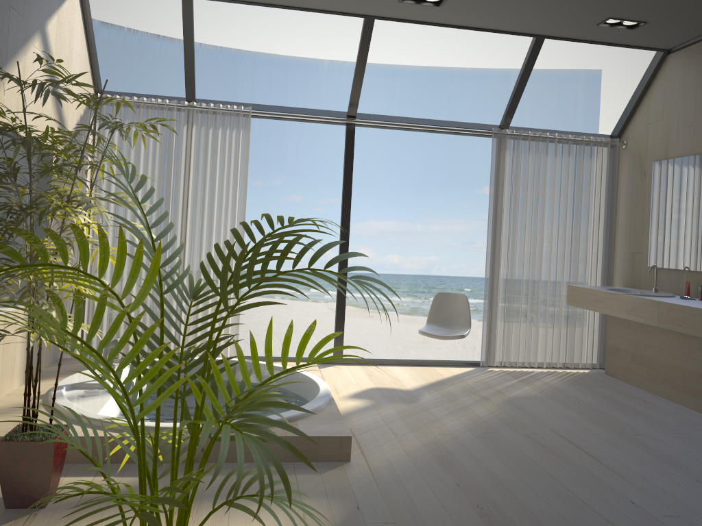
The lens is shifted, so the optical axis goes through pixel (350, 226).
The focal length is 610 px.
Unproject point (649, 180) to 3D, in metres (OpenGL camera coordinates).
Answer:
(2.51, 0.39, -5.11)

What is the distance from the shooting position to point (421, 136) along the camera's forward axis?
15591 mm

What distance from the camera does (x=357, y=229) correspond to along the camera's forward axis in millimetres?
15554

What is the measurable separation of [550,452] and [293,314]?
12402 mm

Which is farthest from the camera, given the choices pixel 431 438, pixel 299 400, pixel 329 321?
pixel 329 321

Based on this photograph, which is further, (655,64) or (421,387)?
(655,64)

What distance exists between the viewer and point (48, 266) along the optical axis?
1.20 m

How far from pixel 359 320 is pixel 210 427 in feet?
47.7

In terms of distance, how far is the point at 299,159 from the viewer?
15397 mm

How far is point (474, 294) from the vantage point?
1543 centimetres

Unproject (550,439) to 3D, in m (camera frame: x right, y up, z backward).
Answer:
(1.14, -1.22, -3.48)

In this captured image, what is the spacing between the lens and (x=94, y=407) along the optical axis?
10.5ft

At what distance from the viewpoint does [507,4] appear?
165 inches

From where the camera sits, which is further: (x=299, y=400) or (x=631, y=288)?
(x=631, y=288)

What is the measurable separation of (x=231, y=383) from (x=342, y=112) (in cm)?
406

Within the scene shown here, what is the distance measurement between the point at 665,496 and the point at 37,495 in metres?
2.66

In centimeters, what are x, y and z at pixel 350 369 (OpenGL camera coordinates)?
(0, -118, -499)

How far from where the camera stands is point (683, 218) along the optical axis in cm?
465

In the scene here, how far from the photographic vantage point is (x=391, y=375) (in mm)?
4845

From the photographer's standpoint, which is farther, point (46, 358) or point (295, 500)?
point (46, 358)

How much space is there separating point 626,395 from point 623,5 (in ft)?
9.32

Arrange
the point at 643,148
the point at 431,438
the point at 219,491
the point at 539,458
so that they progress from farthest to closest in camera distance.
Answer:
1. the point at 643,148
2. the point at 431,438
3. the point at 539,458
4. the point at 219,491

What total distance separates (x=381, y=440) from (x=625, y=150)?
367 cm
